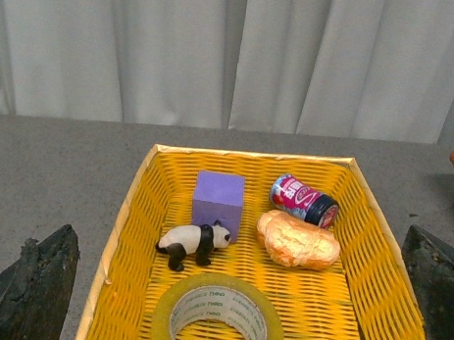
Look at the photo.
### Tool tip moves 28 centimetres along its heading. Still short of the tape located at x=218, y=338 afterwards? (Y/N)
N.

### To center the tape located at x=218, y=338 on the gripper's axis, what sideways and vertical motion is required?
Right 0.7 centimetres, down 26.7 centimetres.

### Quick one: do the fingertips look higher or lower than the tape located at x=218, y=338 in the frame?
Higher.

